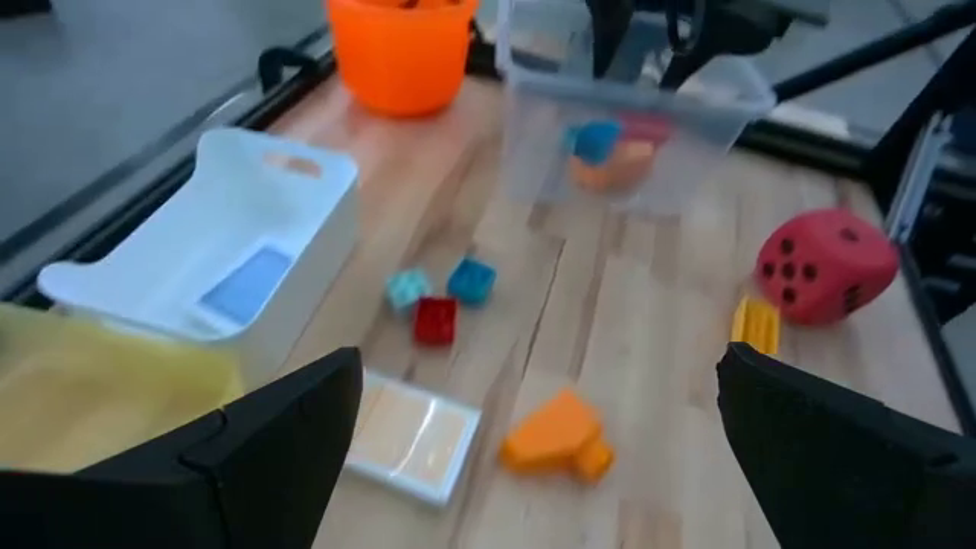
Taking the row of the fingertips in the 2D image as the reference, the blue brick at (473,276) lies above it.
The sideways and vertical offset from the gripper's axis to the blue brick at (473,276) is 2.7 cm to the left and 8.7 cm down.
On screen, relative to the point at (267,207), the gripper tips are lower.
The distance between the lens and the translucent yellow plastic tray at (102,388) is 33.8 cm.
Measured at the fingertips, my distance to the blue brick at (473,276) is 31.7 cm.
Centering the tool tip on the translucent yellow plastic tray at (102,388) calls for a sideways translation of 28.0 cm to the left.
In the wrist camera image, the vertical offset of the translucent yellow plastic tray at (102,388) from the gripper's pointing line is 13.0 cm down.
